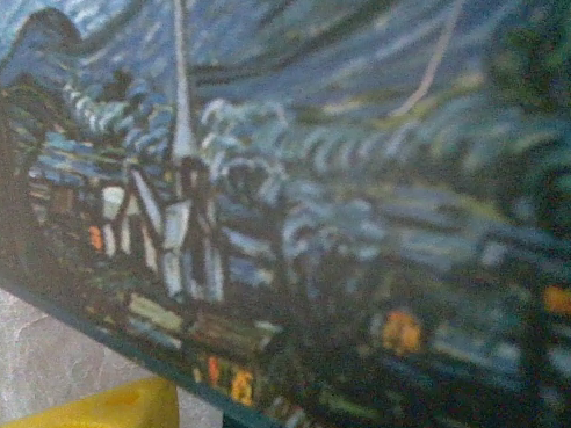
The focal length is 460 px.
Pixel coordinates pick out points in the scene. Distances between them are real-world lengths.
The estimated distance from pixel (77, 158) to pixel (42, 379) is 251 mm.
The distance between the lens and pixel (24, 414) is 276 mm.
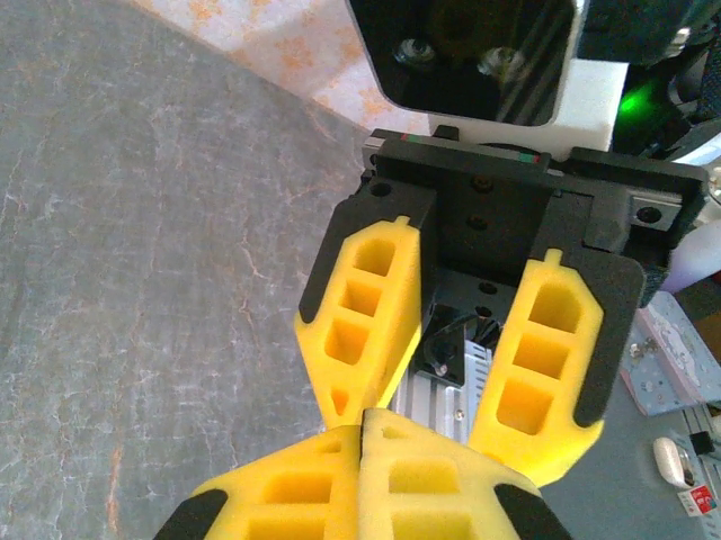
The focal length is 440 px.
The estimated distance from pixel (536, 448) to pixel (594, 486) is 536 mm.
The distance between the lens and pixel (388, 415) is 90 mm.
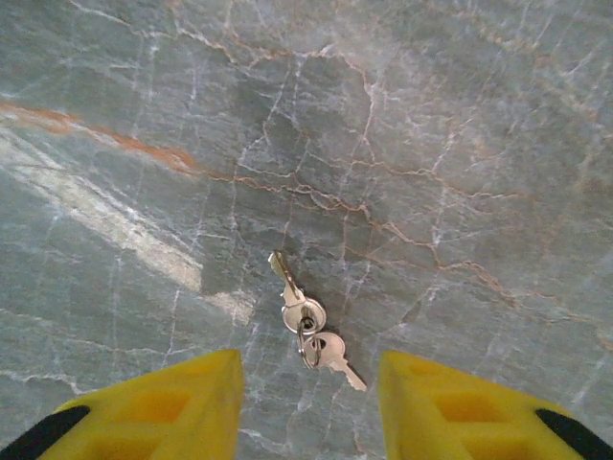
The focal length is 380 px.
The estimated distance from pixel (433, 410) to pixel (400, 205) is 61 mm.
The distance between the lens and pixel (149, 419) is 72 mm.
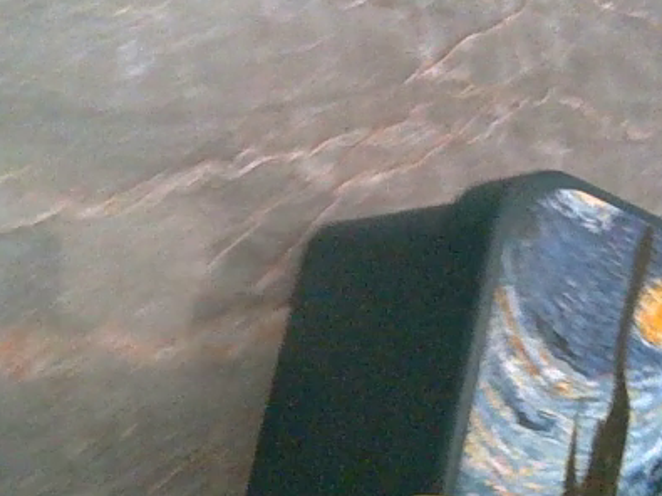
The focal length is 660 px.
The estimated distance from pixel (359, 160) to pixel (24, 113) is 78 mm.
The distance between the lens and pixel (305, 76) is 167 mm.
